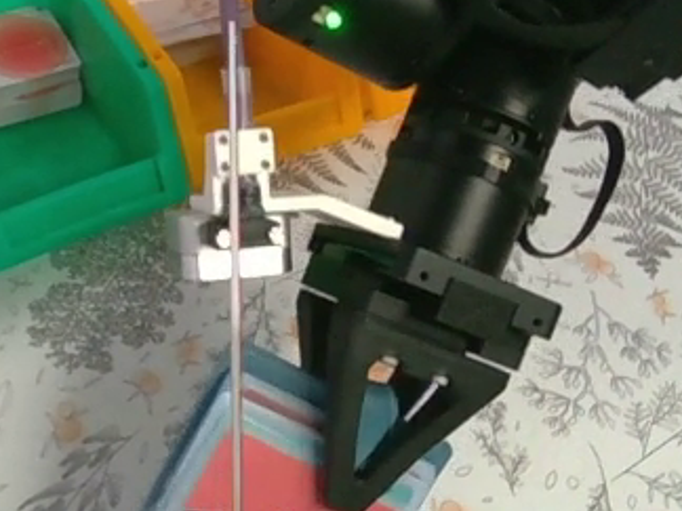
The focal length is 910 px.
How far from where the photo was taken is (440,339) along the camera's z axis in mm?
327

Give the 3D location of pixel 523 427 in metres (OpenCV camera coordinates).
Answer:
(0.093, 0.090, 0.495)

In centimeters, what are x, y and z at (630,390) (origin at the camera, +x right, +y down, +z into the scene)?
(15.5, 7.3, 52.3)

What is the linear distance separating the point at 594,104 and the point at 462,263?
14.41 inches

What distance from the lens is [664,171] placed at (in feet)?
2.067

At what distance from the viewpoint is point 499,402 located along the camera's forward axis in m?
0.500

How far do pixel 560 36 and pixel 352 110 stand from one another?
0.255 m

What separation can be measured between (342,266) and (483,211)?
0.054 metres

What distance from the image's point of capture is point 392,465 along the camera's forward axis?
0.340 metres

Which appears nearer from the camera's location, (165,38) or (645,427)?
(645,427)

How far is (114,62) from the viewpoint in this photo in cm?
49.8

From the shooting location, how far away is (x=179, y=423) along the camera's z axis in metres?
0.452

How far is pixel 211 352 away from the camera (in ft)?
1.573

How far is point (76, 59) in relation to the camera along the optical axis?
1.741ft

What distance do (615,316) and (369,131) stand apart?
18.7 cm

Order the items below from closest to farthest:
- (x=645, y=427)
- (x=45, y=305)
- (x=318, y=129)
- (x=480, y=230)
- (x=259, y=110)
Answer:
(x=480, y=230) < (x=45, y=305) < (x=645, y=427) < (x=318, y=129) < (x=259, y=110)

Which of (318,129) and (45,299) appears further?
(318,129)

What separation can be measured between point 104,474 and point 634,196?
0.378 metres

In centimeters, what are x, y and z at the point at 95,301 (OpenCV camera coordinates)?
(-13.4, 2.5, 48.2)

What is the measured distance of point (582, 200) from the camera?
600mm

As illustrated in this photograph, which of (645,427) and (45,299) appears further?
(645,427)

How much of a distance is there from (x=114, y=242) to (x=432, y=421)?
24.2 centimetres

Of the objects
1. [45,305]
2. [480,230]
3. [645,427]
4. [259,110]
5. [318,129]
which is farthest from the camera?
[259,110]
